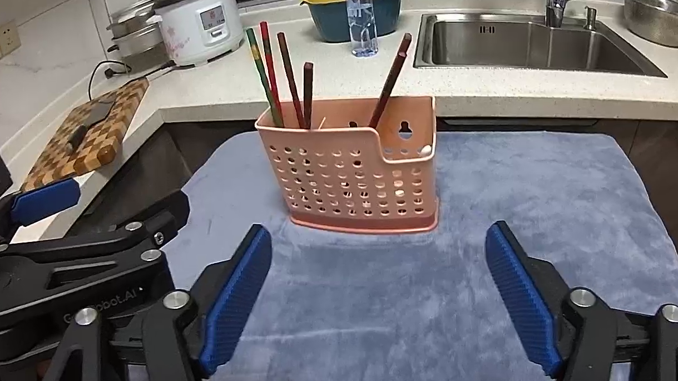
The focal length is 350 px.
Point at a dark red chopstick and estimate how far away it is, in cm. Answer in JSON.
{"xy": [405, 41], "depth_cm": 32.5}
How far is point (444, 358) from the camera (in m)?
0.251
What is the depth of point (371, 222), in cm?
38.7
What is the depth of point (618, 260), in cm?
29.2
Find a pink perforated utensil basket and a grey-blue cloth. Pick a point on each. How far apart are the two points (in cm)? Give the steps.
Pink perforated utensil basket: at (344, 174), depth ≈ 35.4 cm
Grey-blue cloth: at (381, 368), depth ≈ 25.2 cm
Gap in the image plane ≈ 16.6 cm
Depth gap = 35.4 − 25.2 = 10.2 cm
Total distance = √(gap in the image plane² + depth gap²) = √(16.6² + 10.2²) = 19.5 cm
